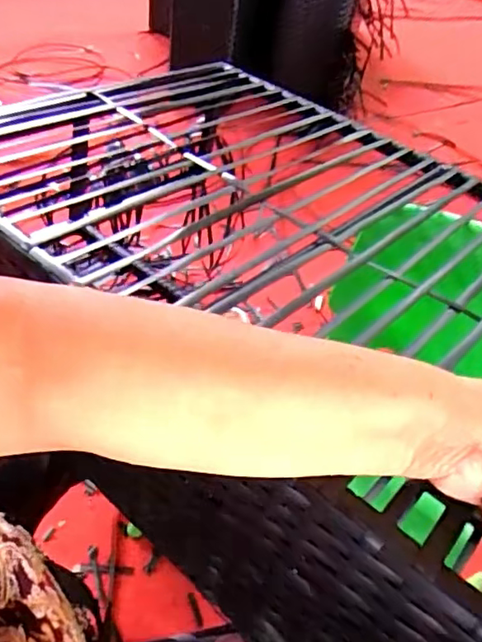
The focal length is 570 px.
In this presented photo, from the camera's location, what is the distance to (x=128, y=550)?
79.8 cm

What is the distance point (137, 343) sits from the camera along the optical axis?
0.874 feet

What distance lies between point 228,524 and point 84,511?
0.563 meters

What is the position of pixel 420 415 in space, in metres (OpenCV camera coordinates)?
(0.081, 0.044, 0.280)

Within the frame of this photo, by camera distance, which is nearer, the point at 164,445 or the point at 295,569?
the point at 164,445

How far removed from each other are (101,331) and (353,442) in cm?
13.4

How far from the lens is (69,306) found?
27.0cm

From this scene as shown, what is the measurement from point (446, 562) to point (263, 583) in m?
0.122

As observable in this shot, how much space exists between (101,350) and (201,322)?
0.169 feet

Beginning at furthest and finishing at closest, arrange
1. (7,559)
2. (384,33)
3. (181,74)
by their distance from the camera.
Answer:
(384,33)
(181,74)
(7,559)

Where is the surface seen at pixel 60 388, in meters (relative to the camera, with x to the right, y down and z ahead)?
(-0.088, 0.033, 0.264)

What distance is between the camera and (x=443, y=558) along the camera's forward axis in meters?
0.295

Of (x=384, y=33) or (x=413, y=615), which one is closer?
(x=413, y=615)

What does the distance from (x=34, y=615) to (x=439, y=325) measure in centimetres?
33.6

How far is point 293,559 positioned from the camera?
1.104 ft

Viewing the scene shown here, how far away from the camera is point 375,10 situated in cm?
159.6

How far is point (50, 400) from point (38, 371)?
15mm

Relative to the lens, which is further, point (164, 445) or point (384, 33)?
point (384, 33)

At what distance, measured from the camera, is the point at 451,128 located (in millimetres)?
1644

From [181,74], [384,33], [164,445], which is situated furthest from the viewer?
[384,33]

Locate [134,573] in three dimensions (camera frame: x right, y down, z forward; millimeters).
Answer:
(-153, 355, 789)

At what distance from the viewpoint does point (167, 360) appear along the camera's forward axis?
26.8cm

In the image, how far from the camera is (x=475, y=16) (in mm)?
2147
